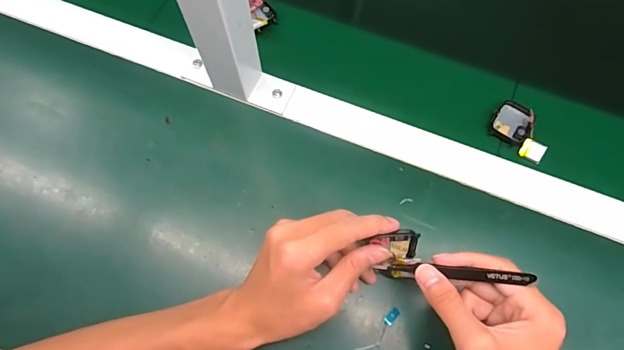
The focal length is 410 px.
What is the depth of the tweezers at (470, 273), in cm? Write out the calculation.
Edges: (386, 268), (537, 278)
Real span across the line of sight ≈ 11.7 cm
Span in pixels = sqrt((537 - 386)^2 + (278 - 268)^2) = 151 px
Depth = focal length * real span / span in pixels = 410 * 11.7 / 151 = 31.8 cm
